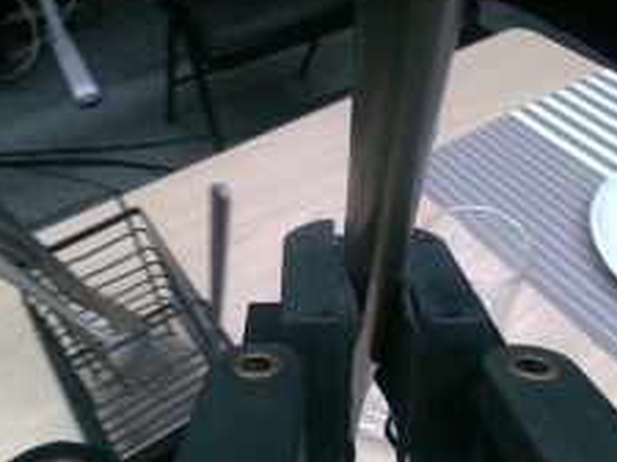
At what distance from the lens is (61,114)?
1.74 metres

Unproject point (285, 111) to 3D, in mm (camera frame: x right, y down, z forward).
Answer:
(-64, -331, 1668)

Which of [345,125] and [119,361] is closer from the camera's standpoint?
[119,361]

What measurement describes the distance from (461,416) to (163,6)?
4.237 feet

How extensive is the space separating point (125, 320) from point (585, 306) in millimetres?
338

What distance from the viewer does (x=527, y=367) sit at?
0.241 ft

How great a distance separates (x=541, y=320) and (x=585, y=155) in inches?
8.23

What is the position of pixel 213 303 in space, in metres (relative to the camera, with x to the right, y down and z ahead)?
(-0.046, 0.035, 0.290)

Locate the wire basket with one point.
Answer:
(125,328)

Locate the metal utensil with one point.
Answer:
(400, 122)

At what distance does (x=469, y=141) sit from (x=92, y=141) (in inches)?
51.12

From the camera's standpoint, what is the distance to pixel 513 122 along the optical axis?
24.21 inches

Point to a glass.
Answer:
(477, 257)

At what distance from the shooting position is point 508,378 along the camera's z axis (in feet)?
0.23

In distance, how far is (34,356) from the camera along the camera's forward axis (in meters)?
0.45

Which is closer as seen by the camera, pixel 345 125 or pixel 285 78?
pixel 345 125

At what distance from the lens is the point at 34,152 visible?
1.62 meters

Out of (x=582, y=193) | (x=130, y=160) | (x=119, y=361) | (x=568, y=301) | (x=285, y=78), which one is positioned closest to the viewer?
(x=119, y=361)

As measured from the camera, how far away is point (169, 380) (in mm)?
391

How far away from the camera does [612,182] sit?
0.52 m
